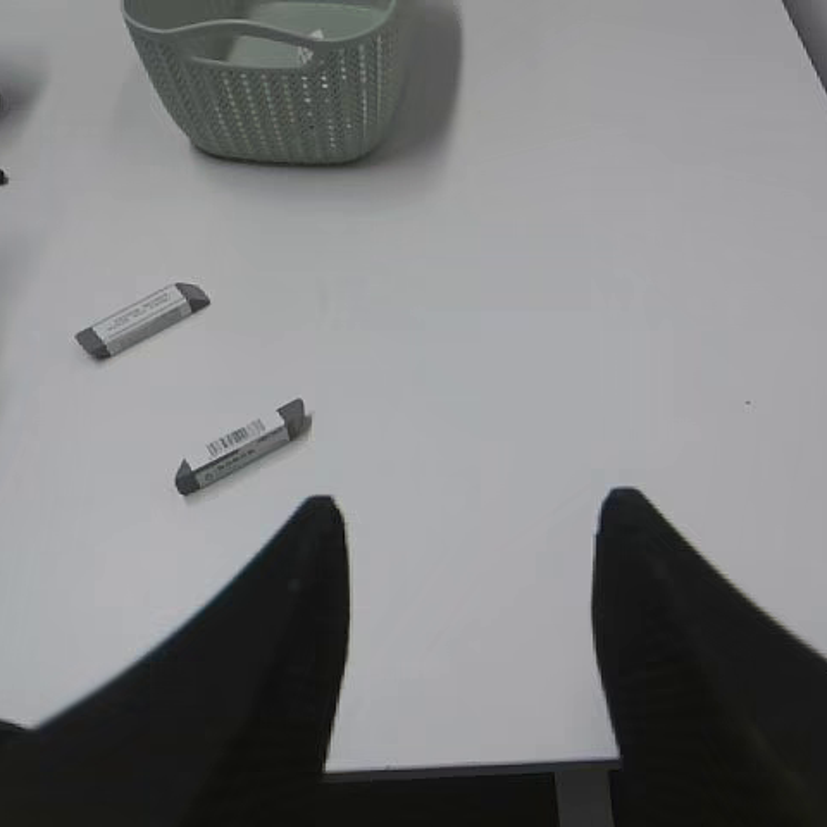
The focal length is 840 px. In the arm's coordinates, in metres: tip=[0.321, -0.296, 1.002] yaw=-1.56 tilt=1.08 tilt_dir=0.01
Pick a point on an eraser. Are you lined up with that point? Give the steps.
Eraser: at (167, 305)
Going straight down, the gripper lands: below the image
Offset right in the image ~ -0.149 m
Offset up in the image ~ 0.241 m
Image right, in the arm's axes = (cos(yaw), sin(yaw)) = (cos(-1.56), sin(-1.56)) = (0.011, -1.000)
Image up, in the arm's axes = (-sin(yaw), cos(yaw)) = (1.000, 0.011)
Move = offset right * image right + offset up * image up = -0.149 * (0.011, -1.000) + 0.241 * (1.000, 0.011) = (0.239, 0.152) m
New position = tip + move = (0.321, -0.296) + (0.239, 0.152) = (0.560, -0.144) m
Length of the move = sqrt(0.239**2 + 0.152**2) = 0.283 m
Lined up (within 0.02 m)? 0.283 >= 0.02, so no
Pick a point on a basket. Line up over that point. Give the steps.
Basket: at (276, 81)
Going straight down, the gripper lands: below the image
Offset right in the image ~ -0.097 m
Offset up in the image ~ 0.345 m
Image right, in the arm's axes = (cos(yaw), sin(yaw)) = (cos(-1.56), sin(-1.56)) = (0.011, -1.000)
Image up, in the arm's axes = (-sin(yaw), cos(yaw)) = (1.000, 0.011)
Move = offset right * image right + offset up * image up = -0.097 * (0.011, -1.000) + 0.345 * (1.000, 0.011) = (0.344, 0.101) m
New position = tip + move = (0.321, -0.296) + (0.344, 0.101) = (0.665, -0.195) m
Length of the move = sqrt(0.344**2 + 0.101**2) = 0.359 m
Lined up before the move (within 0.02 m)? 0.359 >= 0.02, so no
